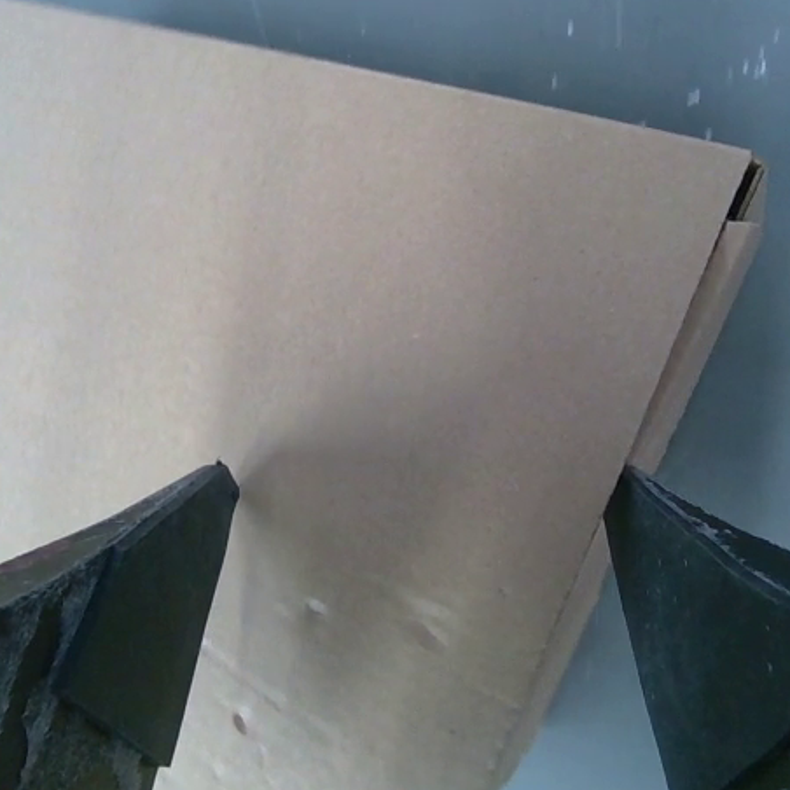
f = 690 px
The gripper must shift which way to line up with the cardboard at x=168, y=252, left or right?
left

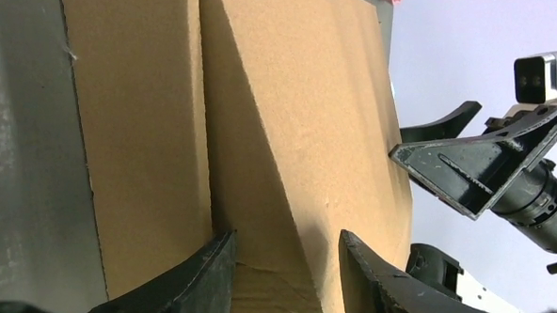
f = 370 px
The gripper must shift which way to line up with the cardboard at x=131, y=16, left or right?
left

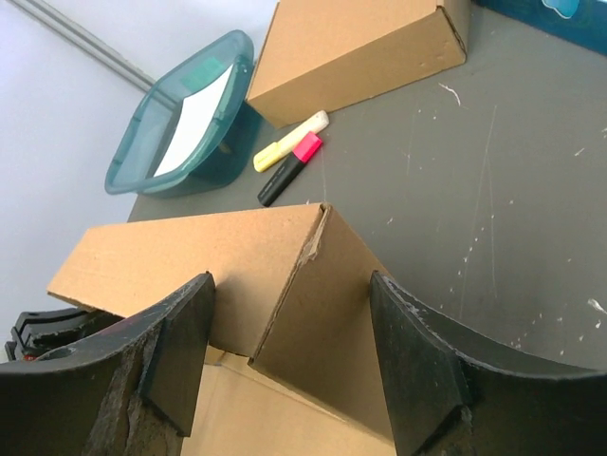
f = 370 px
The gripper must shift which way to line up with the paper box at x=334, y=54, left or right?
right

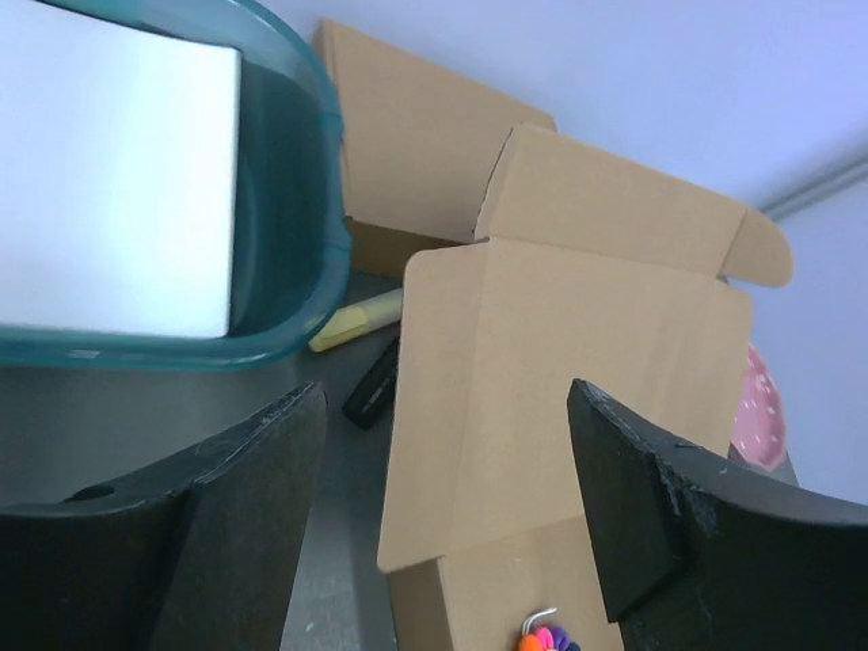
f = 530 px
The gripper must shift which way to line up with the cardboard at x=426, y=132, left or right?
left

